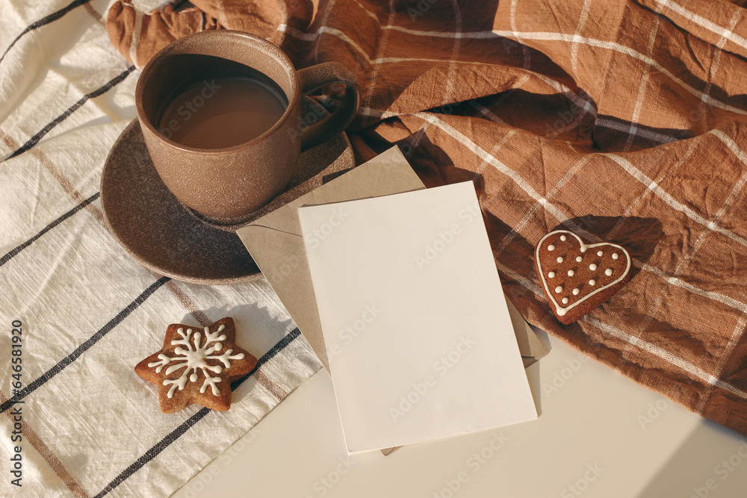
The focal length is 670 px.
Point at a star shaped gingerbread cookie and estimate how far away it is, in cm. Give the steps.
Pixel: (196, 366)
Edges: (149, 381), (241, 349)
Size in the image = √((241 - 149)² + (381 - 349)²) = 97 px
Real size ≈ 5.7 cm
Depth = focal length × real size / size in the image = 670 × 5.7 / 97 = 39.4 cm
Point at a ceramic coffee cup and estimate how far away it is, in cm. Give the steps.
Pixel: (250, 159)
Edges: (149, 151), (355, 80)
Size in the image = √((355 - 149)² + (151 - 80)²) = 218 px
Real size ≈ 12.1 cm
Depth = focal length × real size / size in the image = 670 × 12.1 / 218 = 37.2 cm
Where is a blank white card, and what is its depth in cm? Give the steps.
Pixel: (414, 318)
Edges: (374, 199), (453, 434)
Size in the image = √((453 - 374)² + (434 - 199)²) = 248 px
Real size ≈ 14.7 cm
Depth = focal length × real size / size in the image = 670 × 14.7 / 248 = 39.7 cm
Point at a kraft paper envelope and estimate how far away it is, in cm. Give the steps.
Pixel: (290, 251)
Edges: (239, 229), (548, 350)
Size in the image = √((548 - 239)² + (350 - 229)²) = 332 px
Real size ≈ 20.0 cm
Depth = focal length × real size / size in the image = 670 × 20.0 / 332 = 40.4 cm
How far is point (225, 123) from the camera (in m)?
0.385
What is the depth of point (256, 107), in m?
0.388
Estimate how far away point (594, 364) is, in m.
0.402
